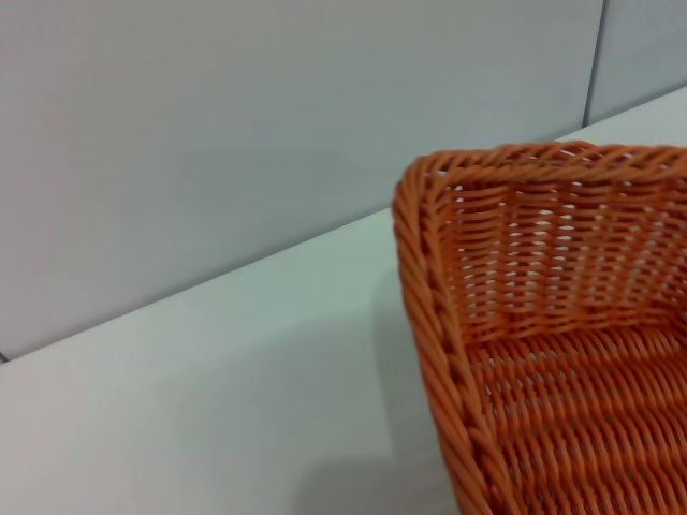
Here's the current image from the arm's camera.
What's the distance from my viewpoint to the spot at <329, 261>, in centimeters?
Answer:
I'd say 41 cm.
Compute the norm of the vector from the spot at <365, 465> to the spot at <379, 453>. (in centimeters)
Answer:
I get 1 cm.
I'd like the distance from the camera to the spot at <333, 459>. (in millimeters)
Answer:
Approximately 329 mm.
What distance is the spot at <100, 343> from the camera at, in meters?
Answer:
That's 0.40 m.
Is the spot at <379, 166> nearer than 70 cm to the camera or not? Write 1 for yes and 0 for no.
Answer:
1
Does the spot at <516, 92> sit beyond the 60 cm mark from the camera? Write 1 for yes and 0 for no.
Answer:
0
